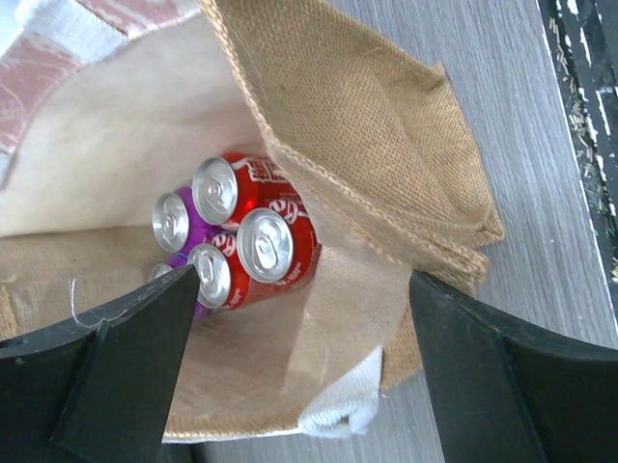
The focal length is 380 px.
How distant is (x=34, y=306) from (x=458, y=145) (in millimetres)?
338

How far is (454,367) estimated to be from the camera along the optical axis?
4.19 inches

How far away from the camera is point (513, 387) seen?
76 mm

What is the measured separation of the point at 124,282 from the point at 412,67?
0.301m

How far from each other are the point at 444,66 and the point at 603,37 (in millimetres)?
101

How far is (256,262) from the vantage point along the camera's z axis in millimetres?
276

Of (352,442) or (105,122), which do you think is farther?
(352,442)

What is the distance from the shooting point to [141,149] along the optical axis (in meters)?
0.318

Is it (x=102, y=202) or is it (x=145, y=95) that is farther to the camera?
(x=102, y=202)

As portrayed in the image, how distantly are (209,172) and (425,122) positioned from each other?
171 mm

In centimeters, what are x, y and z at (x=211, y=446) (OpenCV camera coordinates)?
(-13.1, 28.6, 50.4)

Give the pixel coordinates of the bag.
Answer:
(387,125)

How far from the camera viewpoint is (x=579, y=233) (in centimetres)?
25.9

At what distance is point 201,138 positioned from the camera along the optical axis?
0.333 meters

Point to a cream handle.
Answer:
(338, 415)

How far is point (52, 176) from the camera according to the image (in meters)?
0.288

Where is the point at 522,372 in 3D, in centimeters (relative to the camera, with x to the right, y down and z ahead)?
(4.2, 2.7, 7.3)

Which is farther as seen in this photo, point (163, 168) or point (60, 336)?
point (163, 168)

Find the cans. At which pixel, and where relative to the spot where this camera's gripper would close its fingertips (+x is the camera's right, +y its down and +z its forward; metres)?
(241, 241), offset (-0.048, -0.011, 0.134)

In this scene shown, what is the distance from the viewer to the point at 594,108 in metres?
0.249
